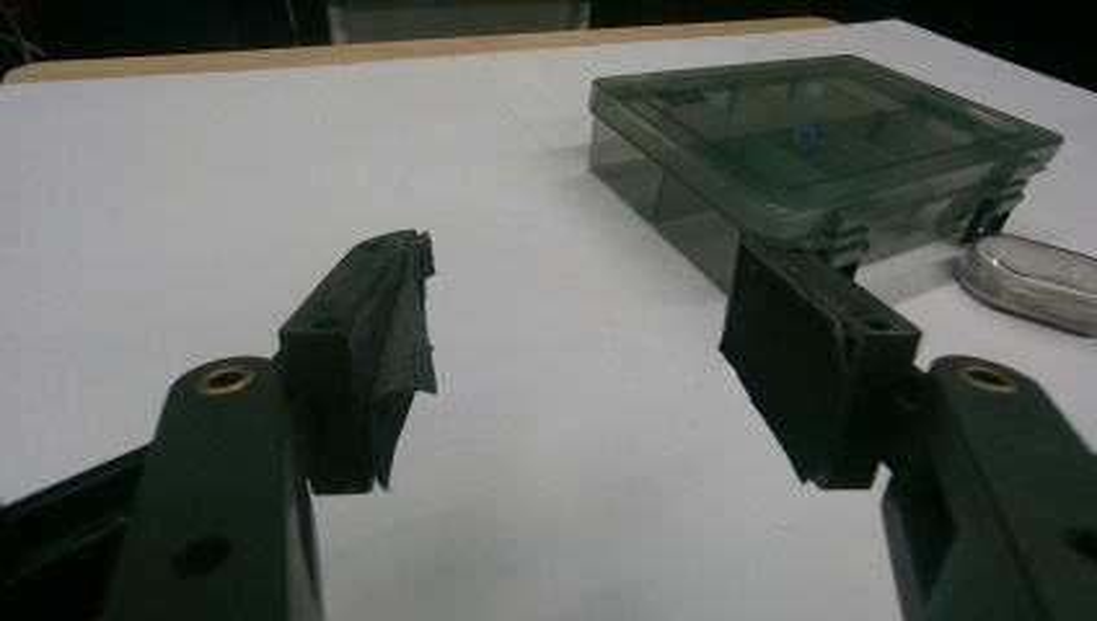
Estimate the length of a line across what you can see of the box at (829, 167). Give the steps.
Real span ≈ 21.6 cm
Endpoints: (611, 188), (1056, 147)
Span in pixels = √((1056 − 611)² + (188 − 147)²) = 447 px
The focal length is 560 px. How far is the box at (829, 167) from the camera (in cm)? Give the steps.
Depth = focal length × real span / span in pixels = 560 × 21.6 / 447 = 27.1 cm
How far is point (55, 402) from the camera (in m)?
0.166
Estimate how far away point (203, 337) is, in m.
0.191
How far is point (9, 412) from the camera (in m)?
0.162
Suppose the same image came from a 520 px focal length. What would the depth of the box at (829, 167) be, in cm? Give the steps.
Depth = focal length × real span / span in pixels = 520 × 21.6 / 447 = 25.1 cm
